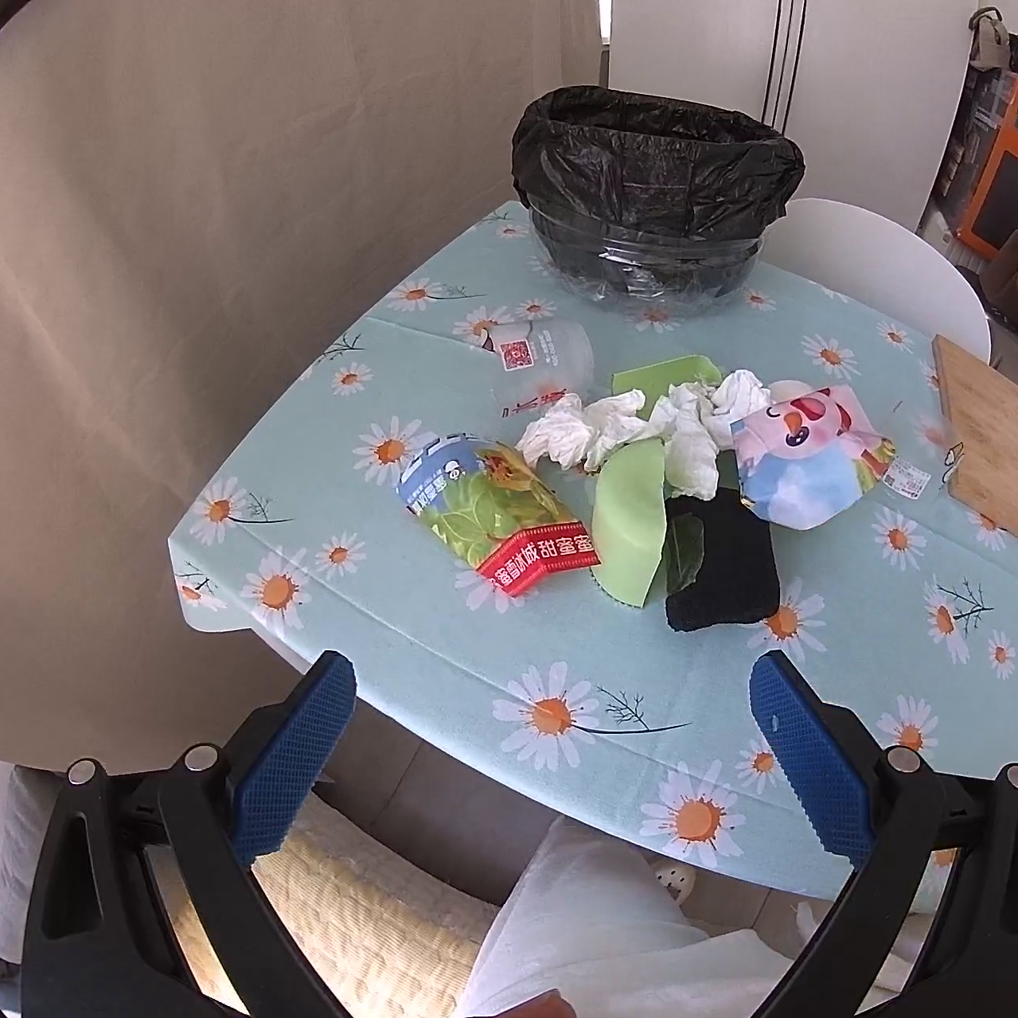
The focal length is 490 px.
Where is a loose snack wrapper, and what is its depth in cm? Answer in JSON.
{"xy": [497, 518], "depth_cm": 27.6}
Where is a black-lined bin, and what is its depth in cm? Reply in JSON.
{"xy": [660, 192], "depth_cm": 29.4}
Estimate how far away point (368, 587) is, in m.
0.305
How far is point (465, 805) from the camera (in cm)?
84.9
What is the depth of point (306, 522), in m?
0.330
